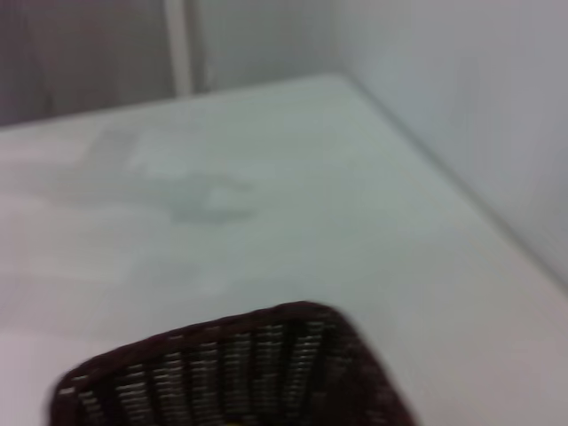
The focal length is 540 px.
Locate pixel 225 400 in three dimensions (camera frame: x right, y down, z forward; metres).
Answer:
(-0.047, 0.137, 0.396)

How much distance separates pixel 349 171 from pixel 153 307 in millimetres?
288

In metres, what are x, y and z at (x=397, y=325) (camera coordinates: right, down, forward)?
(0.094, 0.097, 0.470)

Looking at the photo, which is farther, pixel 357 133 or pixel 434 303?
pixel 357 133

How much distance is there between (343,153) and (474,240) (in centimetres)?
19.7

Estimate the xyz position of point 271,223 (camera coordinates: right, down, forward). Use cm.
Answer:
(-2.0, 0.9, 56.7)

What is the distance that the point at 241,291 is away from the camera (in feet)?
1.617

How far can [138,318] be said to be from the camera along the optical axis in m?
0.466

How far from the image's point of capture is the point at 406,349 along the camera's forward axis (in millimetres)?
451

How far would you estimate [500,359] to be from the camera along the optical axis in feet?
1.472

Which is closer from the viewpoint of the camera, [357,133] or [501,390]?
[501,390]

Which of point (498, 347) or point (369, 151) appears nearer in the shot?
point (498, 347)

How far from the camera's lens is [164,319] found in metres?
0.466

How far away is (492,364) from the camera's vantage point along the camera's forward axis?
1.456ft

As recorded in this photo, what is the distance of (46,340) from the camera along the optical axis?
1.462ft

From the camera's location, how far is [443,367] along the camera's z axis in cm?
43.9

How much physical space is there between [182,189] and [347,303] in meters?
0.237

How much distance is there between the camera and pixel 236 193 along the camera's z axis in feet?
1.979

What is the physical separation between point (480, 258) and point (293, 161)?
24.5 centimetres

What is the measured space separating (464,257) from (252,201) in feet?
0.755
